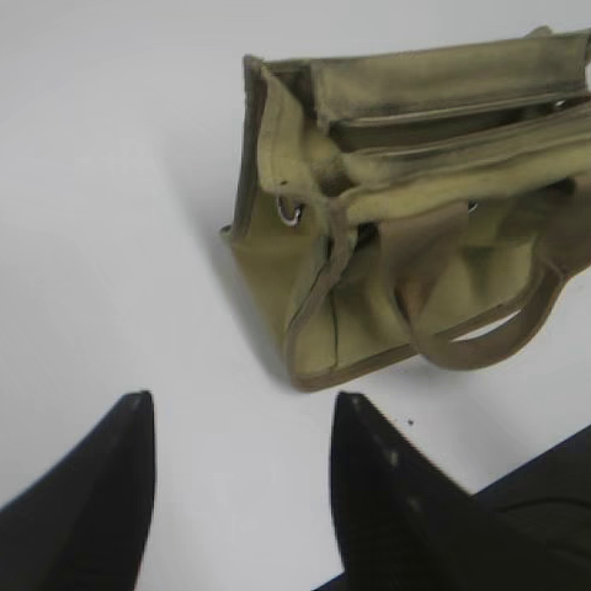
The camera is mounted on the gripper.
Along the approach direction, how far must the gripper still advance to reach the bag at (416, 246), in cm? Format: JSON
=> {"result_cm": 19.5}
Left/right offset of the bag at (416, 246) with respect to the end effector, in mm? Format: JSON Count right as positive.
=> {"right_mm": 90}
